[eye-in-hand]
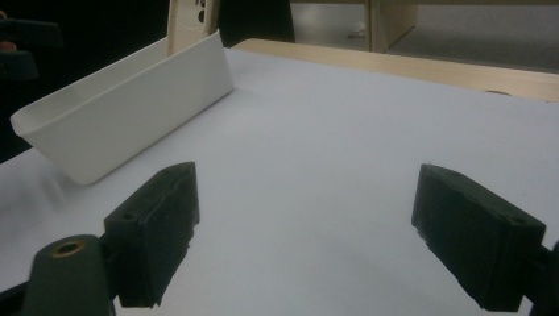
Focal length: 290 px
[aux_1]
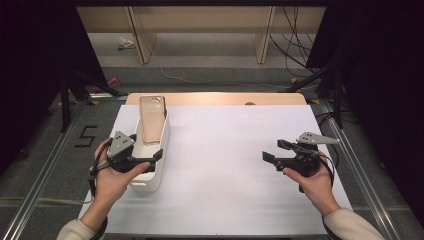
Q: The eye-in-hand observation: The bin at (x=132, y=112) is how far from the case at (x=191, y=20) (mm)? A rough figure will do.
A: Approximately 173 millimeters
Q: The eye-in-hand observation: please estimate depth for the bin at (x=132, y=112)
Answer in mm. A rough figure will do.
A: Approximately 360 millimeters
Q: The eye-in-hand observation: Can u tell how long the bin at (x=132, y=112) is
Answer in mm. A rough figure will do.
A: Approximately 256 millimeters
